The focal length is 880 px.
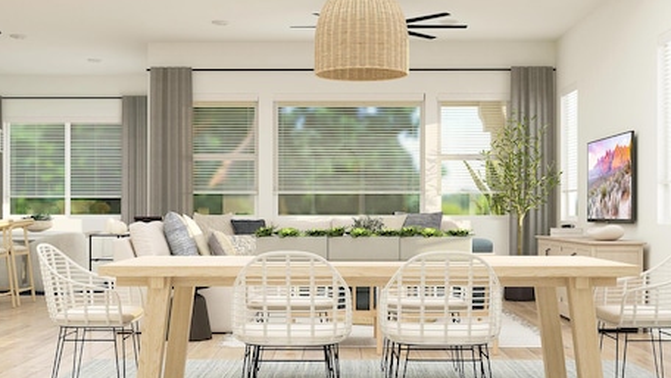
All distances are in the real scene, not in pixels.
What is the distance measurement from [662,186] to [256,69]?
5.07 m

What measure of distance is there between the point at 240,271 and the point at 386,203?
6782 millimetres

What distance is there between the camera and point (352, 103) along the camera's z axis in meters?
10.4

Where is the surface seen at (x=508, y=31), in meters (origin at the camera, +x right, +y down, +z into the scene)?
(1.88, -1.71, 9.70)

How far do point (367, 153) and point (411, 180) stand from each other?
1.99ft

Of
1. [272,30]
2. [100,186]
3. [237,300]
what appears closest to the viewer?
[237,300]

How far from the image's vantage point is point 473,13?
29.0 feet

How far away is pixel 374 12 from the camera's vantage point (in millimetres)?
4154

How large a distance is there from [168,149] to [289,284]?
6932 mm

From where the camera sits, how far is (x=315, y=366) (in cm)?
535

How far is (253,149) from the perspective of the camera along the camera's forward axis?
34.2 feet

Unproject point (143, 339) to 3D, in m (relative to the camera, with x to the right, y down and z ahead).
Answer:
(-0.88, 0.68, 4.01)

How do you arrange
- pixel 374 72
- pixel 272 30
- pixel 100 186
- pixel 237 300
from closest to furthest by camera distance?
pixel 237 300 < pixel 374 72 < pixel 272 30 < pixel 100 186

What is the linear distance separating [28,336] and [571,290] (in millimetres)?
4462

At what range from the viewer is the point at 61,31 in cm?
962

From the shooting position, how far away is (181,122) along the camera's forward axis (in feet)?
33.5

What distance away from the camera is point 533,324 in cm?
755

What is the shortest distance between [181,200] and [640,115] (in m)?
5.25

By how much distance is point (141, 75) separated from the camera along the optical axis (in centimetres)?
1243

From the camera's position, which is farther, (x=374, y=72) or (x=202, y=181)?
(x=202, y=181)

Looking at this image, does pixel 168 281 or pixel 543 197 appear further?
pixel 543 197

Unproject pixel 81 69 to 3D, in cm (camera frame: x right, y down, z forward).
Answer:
(-344, -162, 1203)
